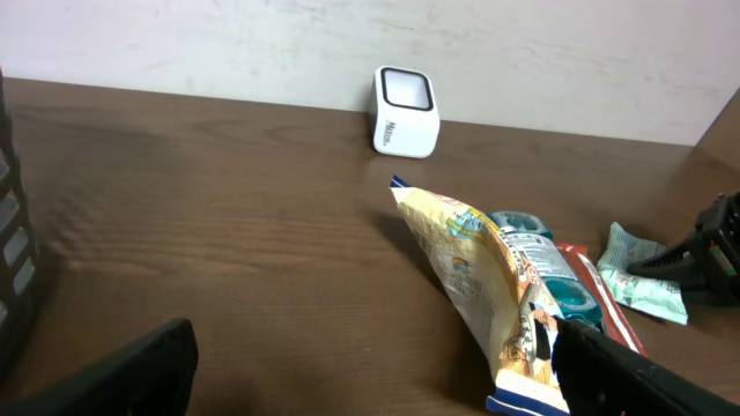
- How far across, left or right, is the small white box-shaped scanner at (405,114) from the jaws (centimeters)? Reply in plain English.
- For the fingers to line up with the small white box-shaped scanner at (405,114), the hand should shift 4 centimeters to the right.
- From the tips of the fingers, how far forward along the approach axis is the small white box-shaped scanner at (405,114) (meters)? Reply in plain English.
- The forward distance from the fingertips along the gripper's pointing direction to the small white box-shaped scanner at (405,114) is 0.43 meters.
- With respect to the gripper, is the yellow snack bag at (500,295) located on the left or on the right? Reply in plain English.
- To reach the yellow snack bag at (500,295), the hand has to go right.
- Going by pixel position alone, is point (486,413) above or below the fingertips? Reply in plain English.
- Point (486,413) appears below the fingertips in the shot.
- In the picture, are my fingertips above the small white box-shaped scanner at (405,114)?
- No.
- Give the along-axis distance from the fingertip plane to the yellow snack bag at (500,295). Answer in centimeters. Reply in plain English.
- To be level with the yellow snack bag at (500,295), the gripper must still advance 12 centimeters.
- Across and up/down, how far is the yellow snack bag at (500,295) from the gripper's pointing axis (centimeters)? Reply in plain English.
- The alignment correction needed for the yellow snack bag at (500,295) in the gripper's own frame is 8 centimeters to the right and 8 centimeters down.
